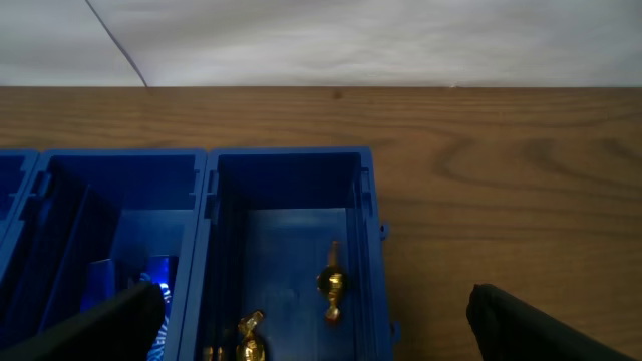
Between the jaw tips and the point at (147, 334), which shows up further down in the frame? The point at (147, 334).
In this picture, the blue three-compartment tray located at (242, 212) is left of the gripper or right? Left.
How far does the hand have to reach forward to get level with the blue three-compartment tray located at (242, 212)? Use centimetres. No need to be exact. 13cm.
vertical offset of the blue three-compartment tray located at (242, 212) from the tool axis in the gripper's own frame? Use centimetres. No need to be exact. 6cm down.
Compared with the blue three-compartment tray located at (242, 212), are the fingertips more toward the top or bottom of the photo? Bottom.
